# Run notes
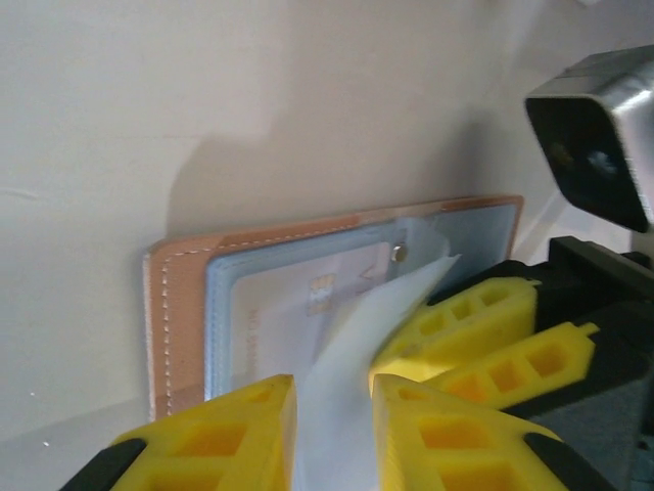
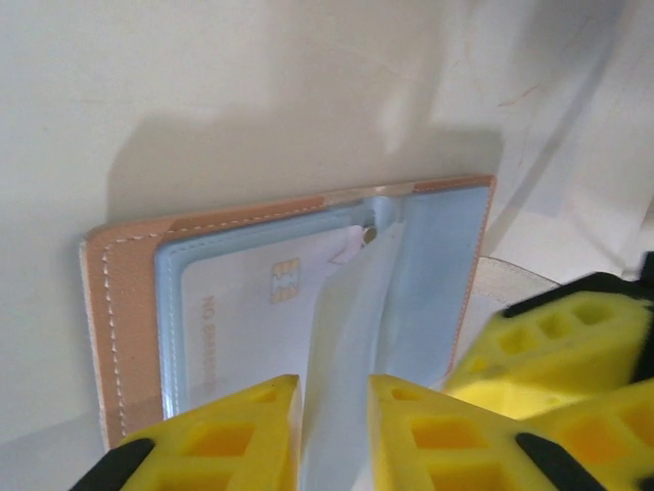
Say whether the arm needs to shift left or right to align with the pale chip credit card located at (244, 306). In this image, the pale chip credit card located at (244, 306) sits on the gripper's left.
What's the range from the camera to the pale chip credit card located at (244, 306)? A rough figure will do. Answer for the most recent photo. The pale chip credit card located at (244, 306) has a depth from the camera of 0.10 meters.
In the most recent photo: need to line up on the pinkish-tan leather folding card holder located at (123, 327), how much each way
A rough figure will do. Depth aside, aligning with the pinkish-tan leather folding card holder located at (123, 327) needs a move of 0.05 meters to the left and 0.02 meters up.
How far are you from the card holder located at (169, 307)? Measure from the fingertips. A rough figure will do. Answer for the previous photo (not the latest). Measured at the fingertips, my distance to the card holder located at (169, 307) is 0.04 meters.
